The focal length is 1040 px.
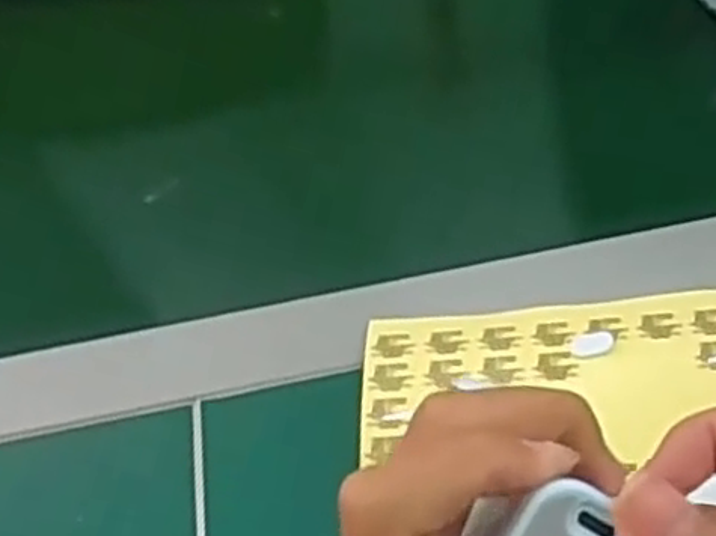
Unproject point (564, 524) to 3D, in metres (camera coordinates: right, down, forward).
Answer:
(0.042, 0.052, 0.202)

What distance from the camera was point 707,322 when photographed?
40.8 cm

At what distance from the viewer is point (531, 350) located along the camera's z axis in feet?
1.362

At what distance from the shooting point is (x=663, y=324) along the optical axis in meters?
0.411

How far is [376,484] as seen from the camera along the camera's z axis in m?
0.197

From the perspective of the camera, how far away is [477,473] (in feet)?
0.656

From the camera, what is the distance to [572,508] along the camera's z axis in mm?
202

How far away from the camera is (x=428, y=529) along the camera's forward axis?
0.195 m

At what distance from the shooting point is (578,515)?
0.203 metres

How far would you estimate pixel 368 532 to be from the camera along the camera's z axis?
0.637ft
